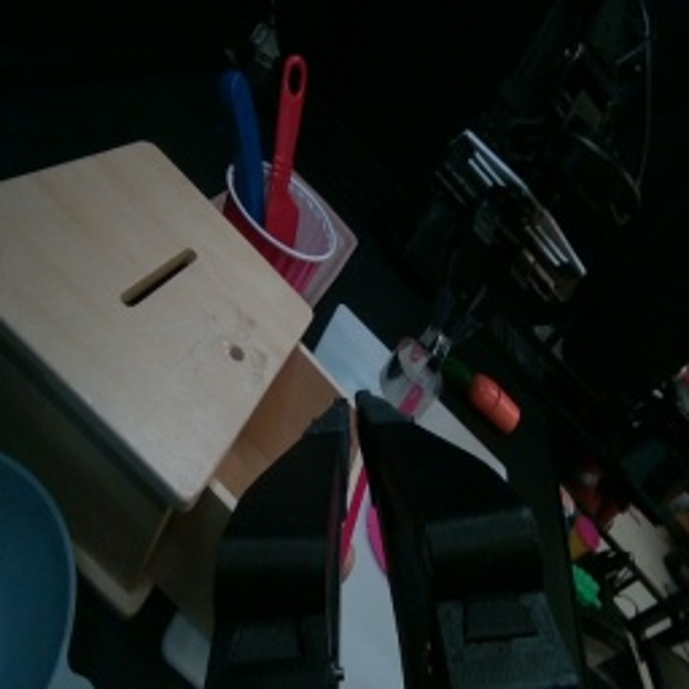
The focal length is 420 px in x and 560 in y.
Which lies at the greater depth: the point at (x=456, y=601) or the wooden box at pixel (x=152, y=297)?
the wooden box at pixel (x=152, y=297)
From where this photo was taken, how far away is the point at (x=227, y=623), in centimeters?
7.0 cm
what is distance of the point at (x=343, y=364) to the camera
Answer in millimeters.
446 mm
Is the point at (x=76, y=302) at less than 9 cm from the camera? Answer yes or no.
no
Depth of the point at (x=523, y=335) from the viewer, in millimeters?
753 mm
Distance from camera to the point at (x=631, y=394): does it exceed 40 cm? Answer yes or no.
yes
